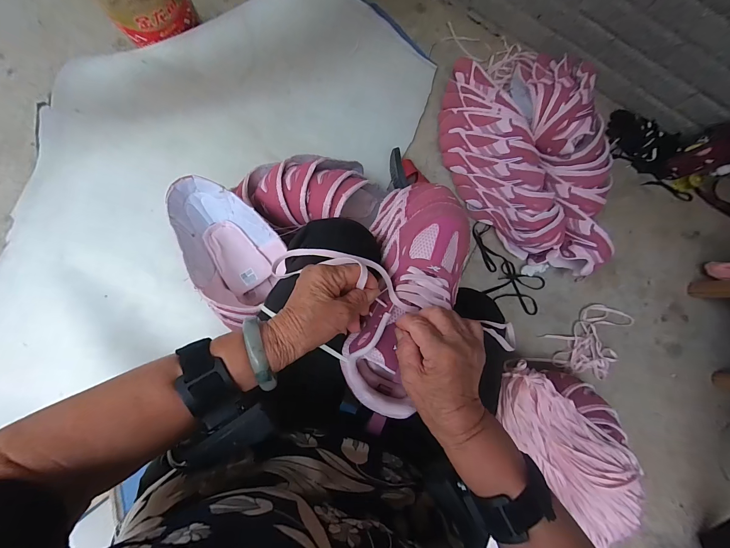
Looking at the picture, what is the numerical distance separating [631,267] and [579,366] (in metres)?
0.33

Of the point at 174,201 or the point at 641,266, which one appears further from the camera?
the point at 641,266

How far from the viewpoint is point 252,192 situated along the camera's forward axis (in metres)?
0.62

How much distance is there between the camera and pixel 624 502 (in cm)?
59.1

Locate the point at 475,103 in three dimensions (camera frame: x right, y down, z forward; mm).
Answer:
(267, -410, 748)

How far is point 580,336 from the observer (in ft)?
2.73

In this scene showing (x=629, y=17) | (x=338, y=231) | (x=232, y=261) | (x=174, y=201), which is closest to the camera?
(x=338, y=231)

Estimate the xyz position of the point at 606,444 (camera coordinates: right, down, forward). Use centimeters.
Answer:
(49.2, 34.7, 63.2)

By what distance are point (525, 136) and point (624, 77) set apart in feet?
1.25

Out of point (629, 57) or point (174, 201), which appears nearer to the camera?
point (174, 201)

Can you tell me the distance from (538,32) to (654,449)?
3.812 feet

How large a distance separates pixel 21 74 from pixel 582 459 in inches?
61.59

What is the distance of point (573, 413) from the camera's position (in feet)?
2.19

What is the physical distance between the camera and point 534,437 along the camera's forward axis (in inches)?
24.35

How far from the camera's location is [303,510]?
0.718 feet

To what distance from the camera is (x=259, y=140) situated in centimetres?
80.3

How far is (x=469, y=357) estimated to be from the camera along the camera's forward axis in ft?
0.87

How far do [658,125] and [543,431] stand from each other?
845 millimetres

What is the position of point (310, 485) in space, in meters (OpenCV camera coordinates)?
(-0.047, 0.181, 0.266)

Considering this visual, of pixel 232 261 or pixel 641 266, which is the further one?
pixel 641 266

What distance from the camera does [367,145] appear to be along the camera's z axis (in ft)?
2.81

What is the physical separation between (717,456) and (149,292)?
1.54 metres

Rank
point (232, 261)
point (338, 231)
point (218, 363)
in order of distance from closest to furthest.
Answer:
point (218, 363) → point (338, 231) → point (232, 261)
